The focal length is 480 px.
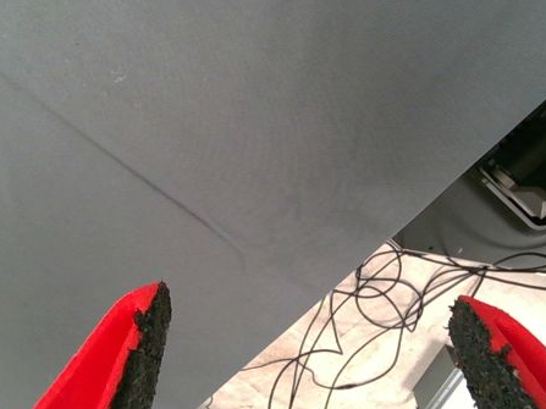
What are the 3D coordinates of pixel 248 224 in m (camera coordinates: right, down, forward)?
(-0.015, 0.012, 0.297)

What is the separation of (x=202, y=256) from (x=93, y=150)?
0.094 meters

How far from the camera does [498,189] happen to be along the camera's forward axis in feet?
2.906

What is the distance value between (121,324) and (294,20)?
0.205 meters

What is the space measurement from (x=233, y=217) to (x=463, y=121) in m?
0.145

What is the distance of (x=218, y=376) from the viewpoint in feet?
1.154

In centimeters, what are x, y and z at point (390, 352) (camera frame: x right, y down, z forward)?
(37.2, 46.9, 152.1)

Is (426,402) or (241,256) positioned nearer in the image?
(241,256)

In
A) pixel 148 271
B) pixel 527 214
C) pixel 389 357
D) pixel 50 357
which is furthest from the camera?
pixel 389 357

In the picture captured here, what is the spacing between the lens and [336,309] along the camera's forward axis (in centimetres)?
144.8

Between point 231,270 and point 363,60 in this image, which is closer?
point 363,60

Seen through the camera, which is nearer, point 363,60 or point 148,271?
point 363,60

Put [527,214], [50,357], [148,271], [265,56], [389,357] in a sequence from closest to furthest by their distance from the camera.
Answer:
[265,56] → [148,271] → [50,357] → [527,214] → [389,357]

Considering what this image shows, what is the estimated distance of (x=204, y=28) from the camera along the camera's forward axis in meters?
0.247

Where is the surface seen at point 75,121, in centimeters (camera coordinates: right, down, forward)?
(-11.3, -4.7, 26.8)

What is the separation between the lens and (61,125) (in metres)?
0.269

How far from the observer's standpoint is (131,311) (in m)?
0.083

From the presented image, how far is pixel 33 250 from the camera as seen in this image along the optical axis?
304 millimetres

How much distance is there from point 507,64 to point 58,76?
0.803 feet

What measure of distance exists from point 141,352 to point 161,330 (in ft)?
0.044

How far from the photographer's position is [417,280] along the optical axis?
139.5 cm

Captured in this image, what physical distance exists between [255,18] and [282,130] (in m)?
0.062

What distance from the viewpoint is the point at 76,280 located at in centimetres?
31.4
